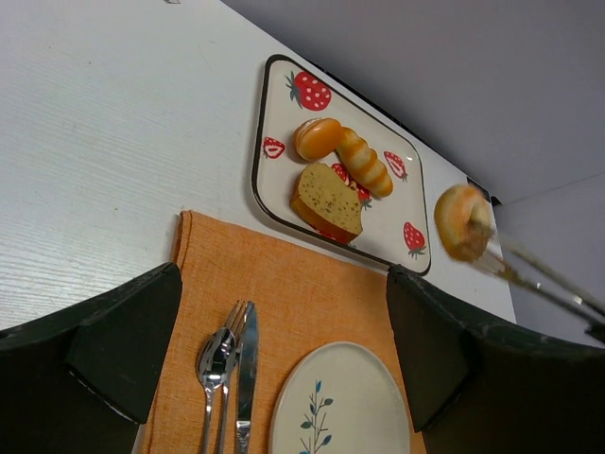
camera to the round roll near (318,139) distance pls
Use centimetres. Leave out the unit.
48.1
Compared with the twisted roll near (364,160), is the point at (19,69) farther from the camera? Yes or no?
No.
Tell me how far it is between the point at (19,69) and the round roll near (318,139). Use centimetres. Leave out the unit.
31.4
Farther one, the point at (346,292) or the point at (203,240)?
point at (346,292)
Estimate the camera's range to the point at (475,78). Use centimetres. Leave out the unit.
63.9
Depth check: which is nearer the camera, the point at (162,300) or the point at (542,115)?
point at (162,300)
